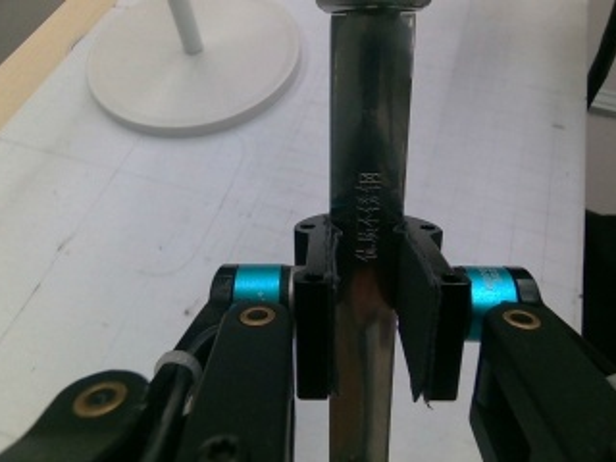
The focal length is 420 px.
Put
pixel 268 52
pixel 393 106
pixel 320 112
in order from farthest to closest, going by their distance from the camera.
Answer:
pixel 268 52
pixel 320 112
pixel 393 106

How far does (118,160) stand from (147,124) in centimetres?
4.0

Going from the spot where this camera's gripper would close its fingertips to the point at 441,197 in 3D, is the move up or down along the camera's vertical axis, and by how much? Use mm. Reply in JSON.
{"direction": "up", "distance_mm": 34}

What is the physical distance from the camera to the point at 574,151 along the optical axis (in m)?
0.342

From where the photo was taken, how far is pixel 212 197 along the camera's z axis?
342 millimetres

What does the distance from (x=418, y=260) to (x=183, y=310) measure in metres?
0.243

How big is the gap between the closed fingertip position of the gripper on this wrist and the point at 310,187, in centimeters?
23.2

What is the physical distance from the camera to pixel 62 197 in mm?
351

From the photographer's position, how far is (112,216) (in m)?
0.338

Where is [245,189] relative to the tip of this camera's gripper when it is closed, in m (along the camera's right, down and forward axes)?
(-0.065, -0.041, 0.231)

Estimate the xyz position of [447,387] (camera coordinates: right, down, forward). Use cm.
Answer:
(2.7, 3.0, 8.0)

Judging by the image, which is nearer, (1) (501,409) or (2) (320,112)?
(1) (501,409)

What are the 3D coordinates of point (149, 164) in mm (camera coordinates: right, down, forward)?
(-136, -57, 362)

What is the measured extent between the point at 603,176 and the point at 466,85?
877 millimetres

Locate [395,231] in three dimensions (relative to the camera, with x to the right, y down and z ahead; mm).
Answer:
(21, 0, 99)

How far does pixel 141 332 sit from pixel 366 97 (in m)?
0.256

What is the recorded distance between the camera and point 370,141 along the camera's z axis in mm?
93

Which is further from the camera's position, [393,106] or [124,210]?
[124,210]

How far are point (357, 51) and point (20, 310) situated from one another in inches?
12.54

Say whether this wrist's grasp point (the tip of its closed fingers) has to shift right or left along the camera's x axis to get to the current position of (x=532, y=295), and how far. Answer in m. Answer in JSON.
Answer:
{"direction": "right", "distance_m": 0.028}

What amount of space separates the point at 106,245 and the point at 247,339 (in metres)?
0.298

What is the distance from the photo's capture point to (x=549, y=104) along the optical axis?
36.9cm

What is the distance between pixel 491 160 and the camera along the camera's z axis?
13.53 inches

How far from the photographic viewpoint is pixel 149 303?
30.1 cm

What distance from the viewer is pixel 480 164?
13.47 inches

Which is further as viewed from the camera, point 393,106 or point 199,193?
point 199,193

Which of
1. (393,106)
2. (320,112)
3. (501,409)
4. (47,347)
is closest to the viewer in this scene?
(501,409)
